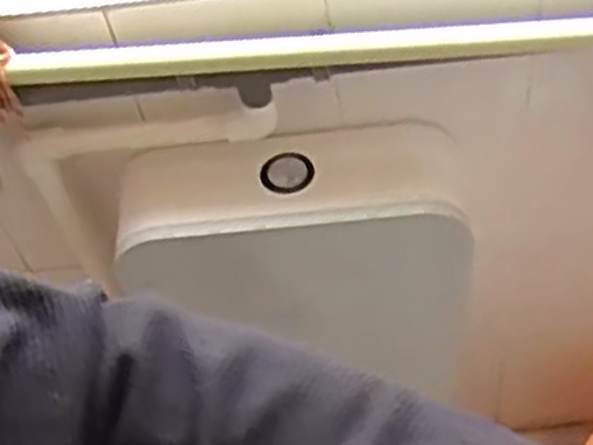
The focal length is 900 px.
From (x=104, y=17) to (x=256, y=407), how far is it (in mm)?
659

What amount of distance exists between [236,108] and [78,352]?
651 millimetres

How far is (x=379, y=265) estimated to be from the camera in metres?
0.945

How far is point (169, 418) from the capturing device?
0.261 m

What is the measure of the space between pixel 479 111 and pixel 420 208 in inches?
6.40

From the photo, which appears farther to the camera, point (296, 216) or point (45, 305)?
point (296, 216)

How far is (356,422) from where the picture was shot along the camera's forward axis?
0.838 ft

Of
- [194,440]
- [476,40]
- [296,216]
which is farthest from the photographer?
[296,216]

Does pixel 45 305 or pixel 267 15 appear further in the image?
pixel 267 15

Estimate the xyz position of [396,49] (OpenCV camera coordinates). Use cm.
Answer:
(9.0, -15.6, 80.5)

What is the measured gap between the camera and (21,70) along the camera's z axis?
32.85 inches

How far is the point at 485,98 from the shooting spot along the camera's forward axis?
0.972 m

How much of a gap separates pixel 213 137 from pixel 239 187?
0.192 feet

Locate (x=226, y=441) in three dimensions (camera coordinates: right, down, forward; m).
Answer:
(-0.019, 0.061, 0.252)

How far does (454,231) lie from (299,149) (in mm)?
186

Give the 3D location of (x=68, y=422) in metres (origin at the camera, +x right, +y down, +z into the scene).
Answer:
(-0.062, 0.055, 0.255)

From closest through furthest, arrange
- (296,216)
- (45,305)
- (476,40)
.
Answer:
(45,305), (476,40), (296,216)

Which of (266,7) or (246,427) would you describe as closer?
(246,427)

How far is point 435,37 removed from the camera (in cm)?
80.0

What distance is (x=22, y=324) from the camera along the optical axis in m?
0.272

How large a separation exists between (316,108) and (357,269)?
0.175 meters

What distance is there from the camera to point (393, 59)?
818 mm

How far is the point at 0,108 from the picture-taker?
2.836 ft
